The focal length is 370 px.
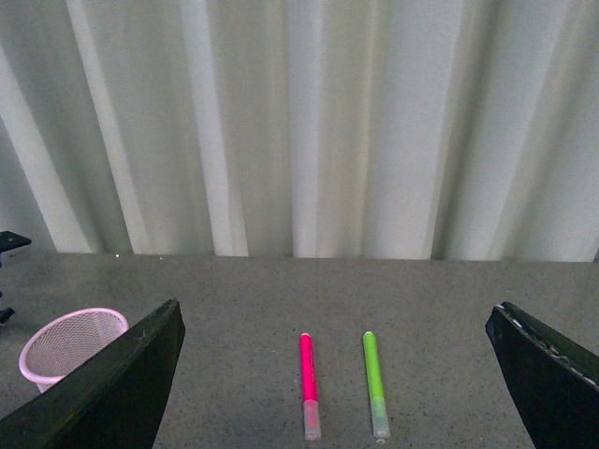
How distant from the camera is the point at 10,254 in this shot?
0.475 metres

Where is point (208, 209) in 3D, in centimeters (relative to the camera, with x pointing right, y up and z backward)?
(-16.6, 3.7, -67.6)

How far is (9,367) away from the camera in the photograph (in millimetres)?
452

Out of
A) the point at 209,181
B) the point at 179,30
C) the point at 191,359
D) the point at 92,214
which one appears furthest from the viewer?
the point at 92,214

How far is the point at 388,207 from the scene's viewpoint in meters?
0.615

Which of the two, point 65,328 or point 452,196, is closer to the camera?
point 65,328

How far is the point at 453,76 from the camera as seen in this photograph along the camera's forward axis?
0.483 metres

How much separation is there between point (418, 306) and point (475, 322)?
7.8cm

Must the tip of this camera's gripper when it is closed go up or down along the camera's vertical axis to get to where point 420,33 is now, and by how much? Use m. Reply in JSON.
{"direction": "up", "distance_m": 0.276}

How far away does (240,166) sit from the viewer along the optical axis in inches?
23.15

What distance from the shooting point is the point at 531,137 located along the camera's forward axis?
1.724 ft

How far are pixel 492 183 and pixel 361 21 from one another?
1.012 feet

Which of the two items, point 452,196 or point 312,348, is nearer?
point 312,348

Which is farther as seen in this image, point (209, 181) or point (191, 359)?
point (209, 181)

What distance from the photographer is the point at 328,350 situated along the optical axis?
1.539 ft

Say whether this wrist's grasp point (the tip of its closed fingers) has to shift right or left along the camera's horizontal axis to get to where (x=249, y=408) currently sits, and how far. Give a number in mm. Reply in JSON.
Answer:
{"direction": "left", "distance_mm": 62}

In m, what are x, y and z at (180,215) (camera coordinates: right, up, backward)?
(-0.215, 0.025, -0.668)

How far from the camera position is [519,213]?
2.051 feet

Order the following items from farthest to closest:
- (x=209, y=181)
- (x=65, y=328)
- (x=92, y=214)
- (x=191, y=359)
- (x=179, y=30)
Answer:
(x=92, y=214) > (x=209, y=181) > (x=179, y=30) > (x=191, y=359) > (x=65, y=328)

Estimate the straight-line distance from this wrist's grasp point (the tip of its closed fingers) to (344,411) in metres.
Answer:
0.344

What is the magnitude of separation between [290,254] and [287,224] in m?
0.064

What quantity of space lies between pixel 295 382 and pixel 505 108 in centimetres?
46.2

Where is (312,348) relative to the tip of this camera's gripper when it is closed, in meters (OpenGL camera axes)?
(0.007, -0.126, -0.362)

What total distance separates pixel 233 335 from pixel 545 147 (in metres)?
0.542

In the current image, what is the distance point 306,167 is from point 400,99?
0.168 metres

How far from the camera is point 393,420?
1.265 ft

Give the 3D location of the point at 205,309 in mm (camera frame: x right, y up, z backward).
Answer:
(-136, -115, -538)
